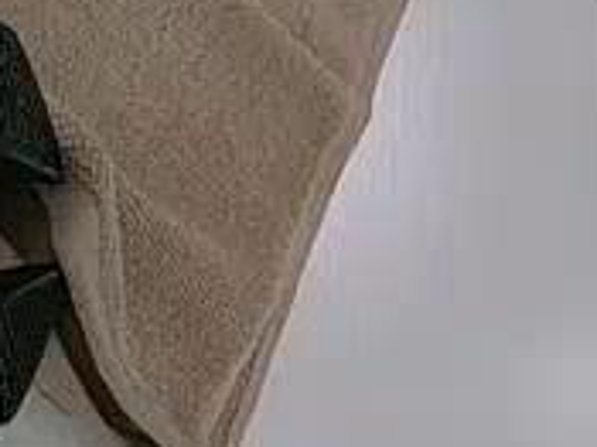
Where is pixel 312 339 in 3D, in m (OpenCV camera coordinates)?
(0.006, 0.048, 0.306)

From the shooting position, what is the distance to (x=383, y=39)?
15.11 inches

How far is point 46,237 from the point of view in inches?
8.29

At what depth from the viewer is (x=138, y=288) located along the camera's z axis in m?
0.244

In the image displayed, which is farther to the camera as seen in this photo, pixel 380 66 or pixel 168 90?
pixel 380 66

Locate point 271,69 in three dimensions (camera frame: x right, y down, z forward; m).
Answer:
(-0.011, -0.065, 0.313)

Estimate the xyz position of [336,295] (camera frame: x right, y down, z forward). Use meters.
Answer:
(0.017, 0.031, 0.323)

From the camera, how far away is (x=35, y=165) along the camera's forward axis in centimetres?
18.4

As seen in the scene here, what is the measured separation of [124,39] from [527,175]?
0.954ft

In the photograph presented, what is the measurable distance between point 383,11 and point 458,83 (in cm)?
7.5

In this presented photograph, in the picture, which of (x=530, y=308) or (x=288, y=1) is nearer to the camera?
(x=288, y=1)

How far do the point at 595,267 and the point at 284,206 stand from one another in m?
0.293

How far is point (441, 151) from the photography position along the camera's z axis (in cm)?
40.8

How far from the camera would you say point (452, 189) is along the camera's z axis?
1.327ft

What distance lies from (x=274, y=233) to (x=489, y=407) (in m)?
0.166

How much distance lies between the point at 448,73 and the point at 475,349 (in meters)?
0.162

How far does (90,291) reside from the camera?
20.5cm

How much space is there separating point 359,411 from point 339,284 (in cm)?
5.5

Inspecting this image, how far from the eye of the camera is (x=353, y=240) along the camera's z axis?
1.111 feet

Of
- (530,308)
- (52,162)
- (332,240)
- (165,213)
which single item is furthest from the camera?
(530,308)

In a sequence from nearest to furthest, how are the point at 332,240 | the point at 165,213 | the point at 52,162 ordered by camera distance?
the point at 52,162
the point at 165,213
the point at 332,240

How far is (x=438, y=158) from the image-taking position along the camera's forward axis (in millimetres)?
403

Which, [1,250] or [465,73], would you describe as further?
[465,73]
